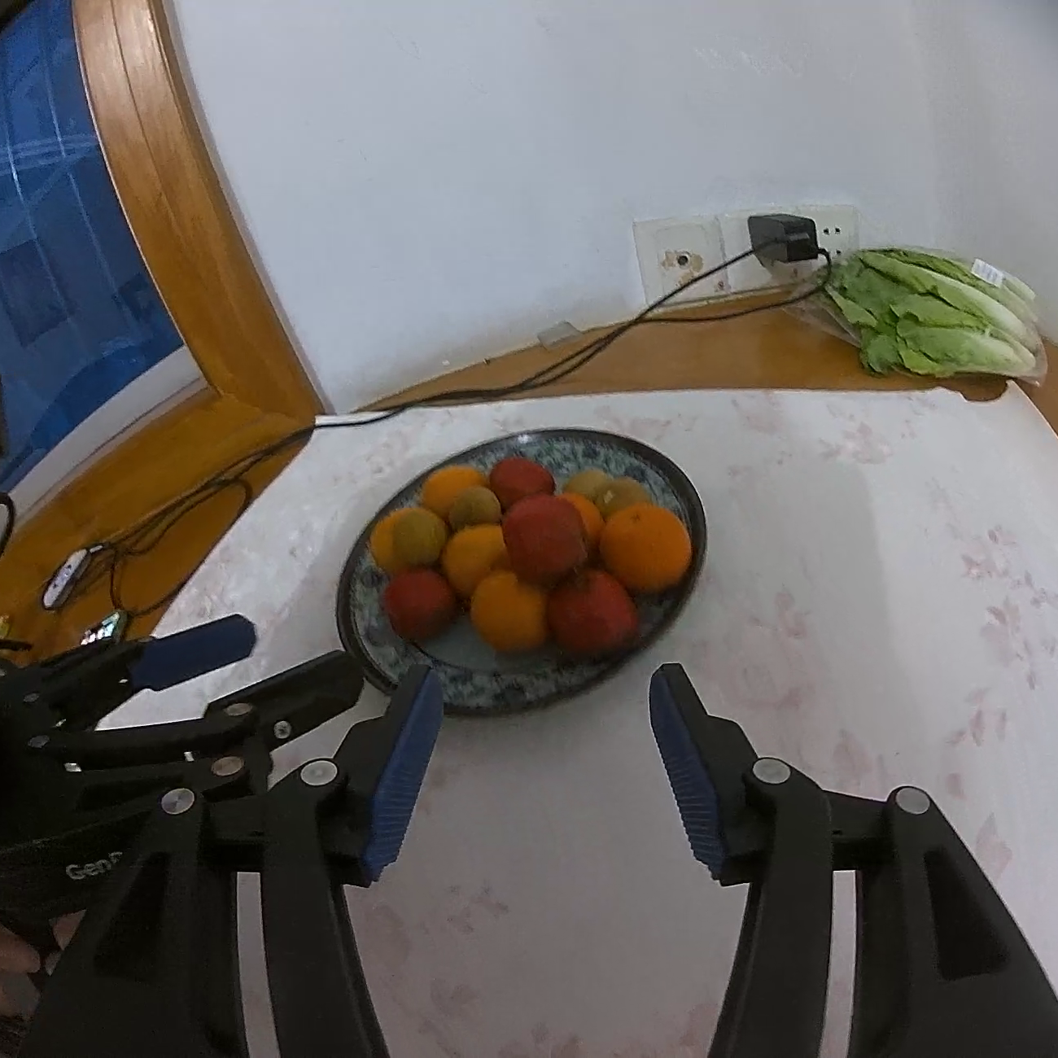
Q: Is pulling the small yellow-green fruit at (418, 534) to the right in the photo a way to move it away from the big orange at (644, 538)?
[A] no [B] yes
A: [A] no
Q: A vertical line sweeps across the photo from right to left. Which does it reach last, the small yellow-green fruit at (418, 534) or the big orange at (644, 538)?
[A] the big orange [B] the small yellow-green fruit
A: [B] the small yellow-green fruit
